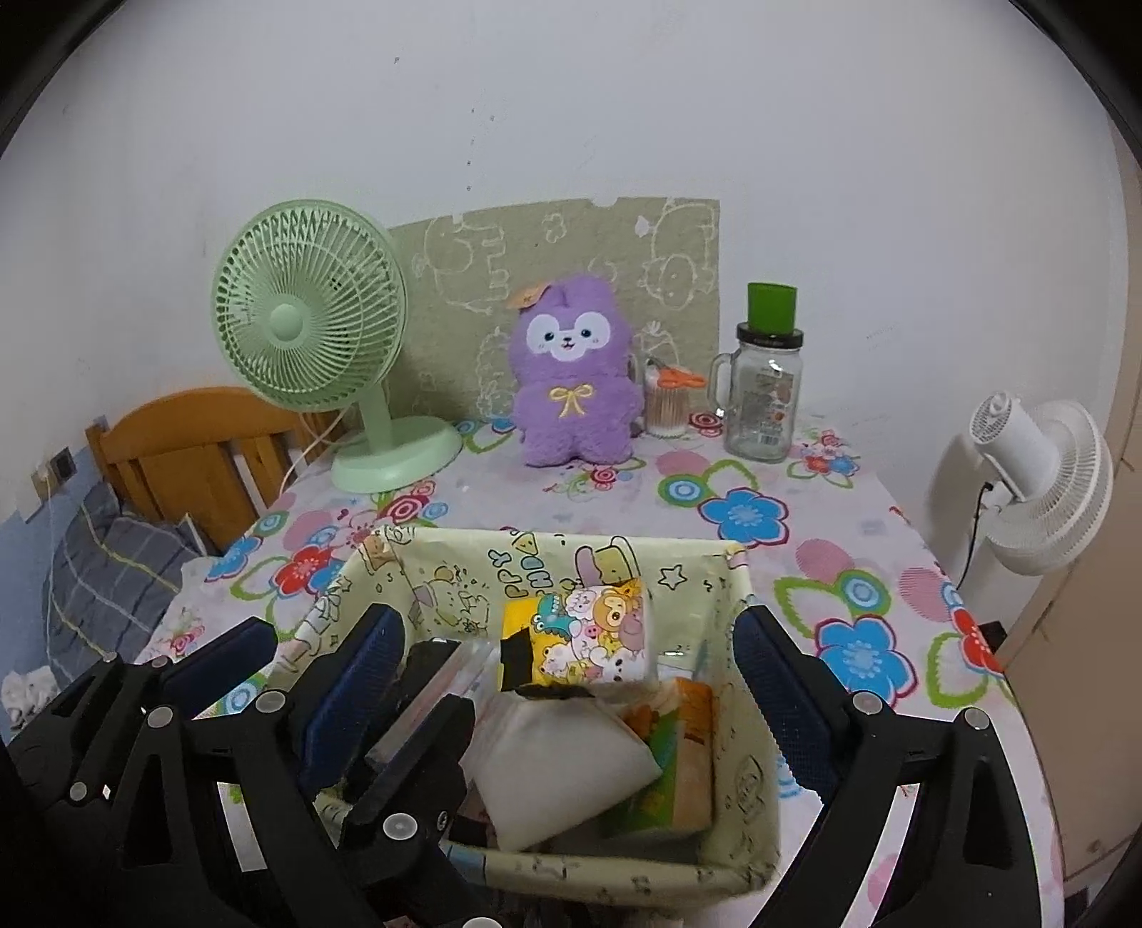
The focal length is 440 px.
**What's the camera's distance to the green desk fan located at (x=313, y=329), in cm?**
32.1

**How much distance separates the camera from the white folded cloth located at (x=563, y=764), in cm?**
14.7

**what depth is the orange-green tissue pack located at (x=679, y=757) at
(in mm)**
142

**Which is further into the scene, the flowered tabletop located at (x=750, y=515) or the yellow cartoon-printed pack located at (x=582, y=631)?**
flowered tabletop

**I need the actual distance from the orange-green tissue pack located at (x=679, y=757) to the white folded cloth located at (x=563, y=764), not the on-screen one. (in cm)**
4.5

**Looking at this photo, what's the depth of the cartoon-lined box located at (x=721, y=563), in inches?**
7.6

